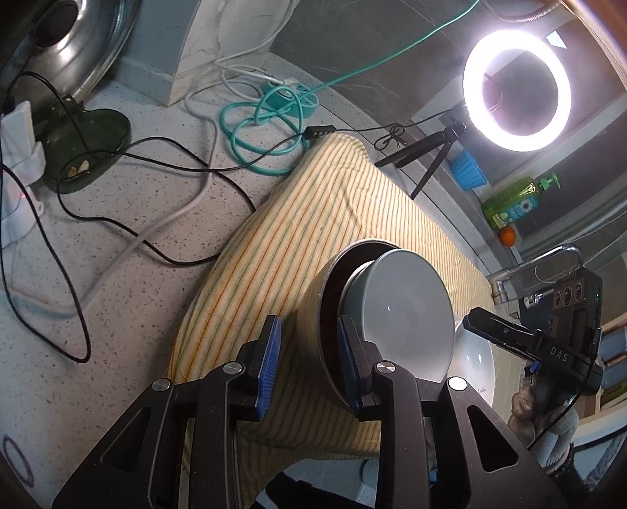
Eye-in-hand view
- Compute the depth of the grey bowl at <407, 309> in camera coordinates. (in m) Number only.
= 0.156
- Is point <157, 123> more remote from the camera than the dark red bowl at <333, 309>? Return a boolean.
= true
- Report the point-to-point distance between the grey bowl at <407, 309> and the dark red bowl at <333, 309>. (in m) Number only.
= 0.054
